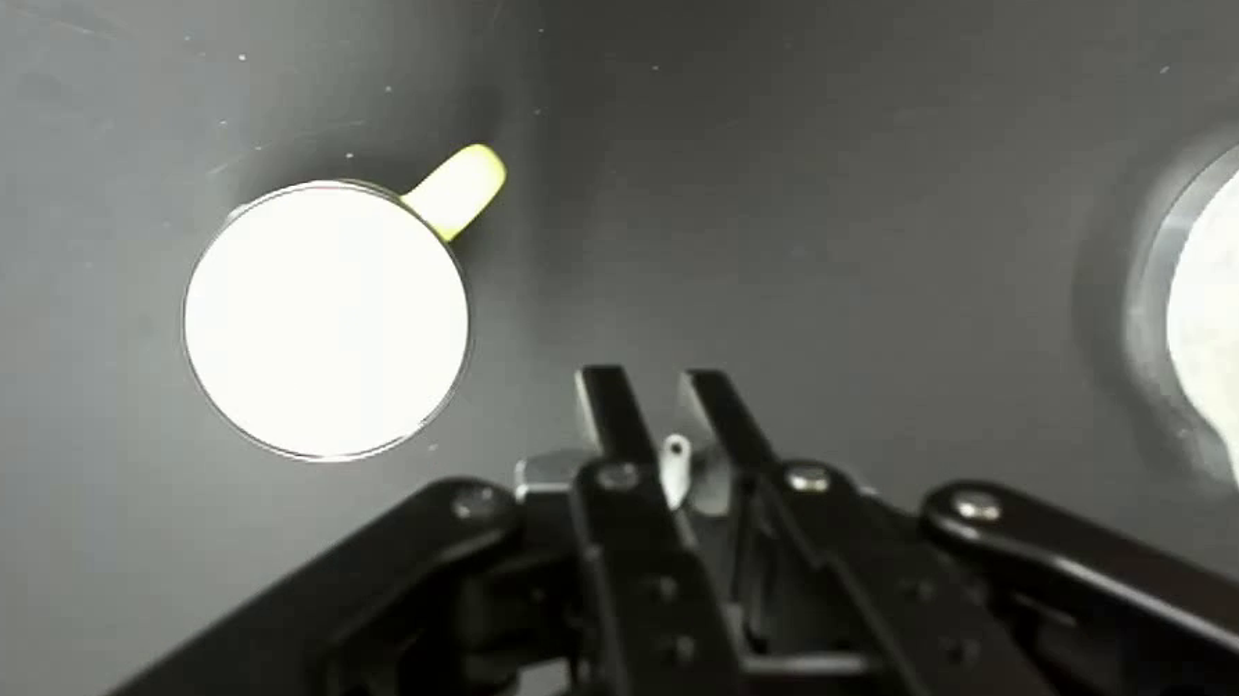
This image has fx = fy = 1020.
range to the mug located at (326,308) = 33.7 centimeters
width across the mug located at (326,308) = 9.5 centimeters
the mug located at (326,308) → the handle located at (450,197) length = 5.6 centimeters
